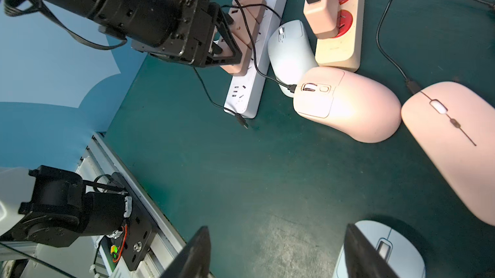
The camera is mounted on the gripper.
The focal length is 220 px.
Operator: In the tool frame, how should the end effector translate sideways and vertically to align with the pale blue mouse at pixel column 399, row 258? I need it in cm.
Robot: You'd move 9.7 centimeters right and 7.5 centimeters down.
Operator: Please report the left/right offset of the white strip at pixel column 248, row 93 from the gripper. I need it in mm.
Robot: Close to 36 millimeters left.
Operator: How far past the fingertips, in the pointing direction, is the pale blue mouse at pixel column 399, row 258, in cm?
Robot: 4.4 centimeters from the fingertips.
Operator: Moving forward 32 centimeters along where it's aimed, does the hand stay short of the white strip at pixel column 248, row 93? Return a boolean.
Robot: false
